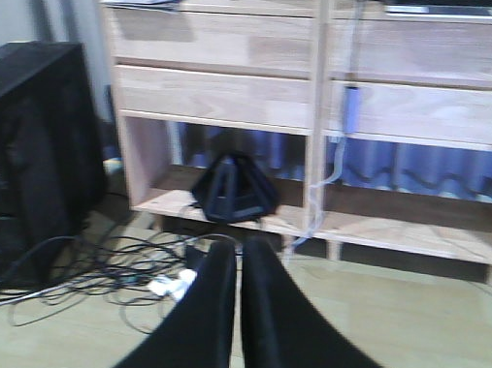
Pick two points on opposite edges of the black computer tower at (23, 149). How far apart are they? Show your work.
Actual size ≈ 75.7 cm
Opposite edges: (23, 43), (23, 287)
Apparent size = 287 - 43 = 244 px
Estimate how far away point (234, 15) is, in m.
1.175
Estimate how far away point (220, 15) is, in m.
1.186
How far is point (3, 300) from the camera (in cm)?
141.2
